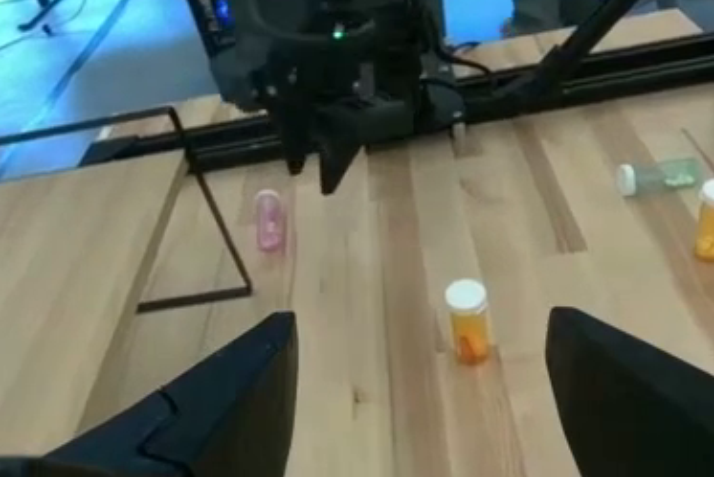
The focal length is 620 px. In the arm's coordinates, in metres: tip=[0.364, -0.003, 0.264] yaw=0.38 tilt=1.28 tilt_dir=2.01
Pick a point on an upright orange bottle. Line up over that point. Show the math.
Upright orange bottle: pixel (468, 318)
Where the gripper would land: below the picture
Offset right in the picture ~ 0.018 m
Offset up in the picture ~ 0.214 m
Picture right, in the arm's axes = (cos(yaw), sin(yaw)) = (cos(0.38), sin(0.38)) = (0.929, 0.371)
Picture up, in the arm's axes = (-sin(yaw), cos(yaw)) = (-0.371, 0.929)
Move = offset right * picture right + offset up * picture up = 0.018 * (0.929, 0.371) + 0.214 * (-0.371, 0.929) = (-0.063, 0.205) m
Goal = tip + move = (0.364, -0.003) + (-0.063, 0.205) = (0.301, 0.202) m
Length of the move = sqrt((-0.063)**2 + 0.205**2) = 0.214 m
Lined up already (within 0.02 m)? 0.214 >= 0.02, so no
